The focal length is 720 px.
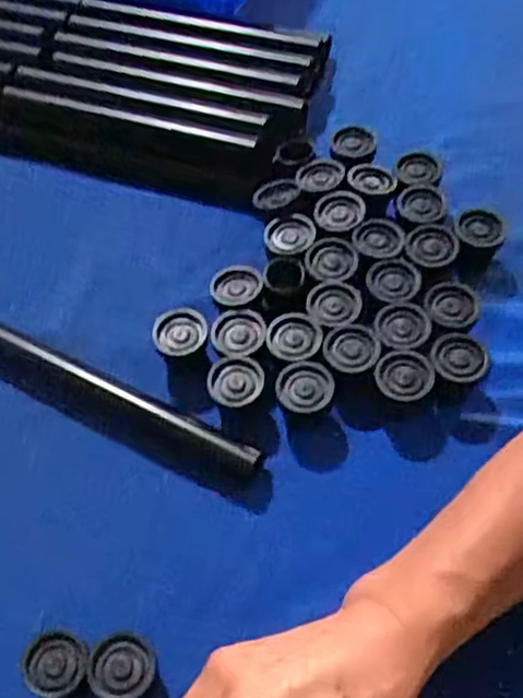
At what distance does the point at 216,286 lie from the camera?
492mm

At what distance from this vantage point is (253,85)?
58.6 cm

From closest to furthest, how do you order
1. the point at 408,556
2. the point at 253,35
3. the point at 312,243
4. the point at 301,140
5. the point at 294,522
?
the point at 408,556, the point at 294,522, the point at 312,243, the point at 301,140, the point at 253,35

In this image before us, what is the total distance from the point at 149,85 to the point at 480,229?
0.934ft

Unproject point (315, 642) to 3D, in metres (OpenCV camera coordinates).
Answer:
(0.024, 0.134, 0.317)

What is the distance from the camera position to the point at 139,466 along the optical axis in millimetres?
454

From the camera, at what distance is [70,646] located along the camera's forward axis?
36.7 cm

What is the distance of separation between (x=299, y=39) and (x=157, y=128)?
0.481 ft

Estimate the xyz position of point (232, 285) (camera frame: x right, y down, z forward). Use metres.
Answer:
(-0.020, -0.042, 0.489)

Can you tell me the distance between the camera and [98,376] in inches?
18.43

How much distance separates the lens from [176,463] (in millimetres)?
450

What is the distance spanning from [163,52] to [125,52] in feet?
0.10

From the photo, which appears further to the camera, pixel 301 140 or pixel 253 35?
pixel 253 35

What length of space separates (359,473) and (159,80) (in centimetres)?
35.7

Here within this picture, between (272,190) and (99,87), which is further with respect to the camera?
(99,87)

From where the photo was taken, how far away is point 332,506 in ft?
1.47

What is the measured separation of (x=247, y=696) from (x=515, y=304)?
33.8 cm

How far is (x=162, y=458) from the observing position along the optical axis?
0.45 m

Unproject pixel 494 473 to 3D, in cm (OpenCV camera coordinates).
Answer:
(12.5, 6.8, 38.7)

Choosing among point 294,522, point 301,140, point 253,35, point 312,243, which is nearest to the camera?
point 294,522

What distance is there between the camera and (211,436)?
0.44 m

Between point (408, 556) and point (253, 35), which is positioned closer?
point (408, 556)

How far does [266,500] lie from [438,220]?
9.03 inches
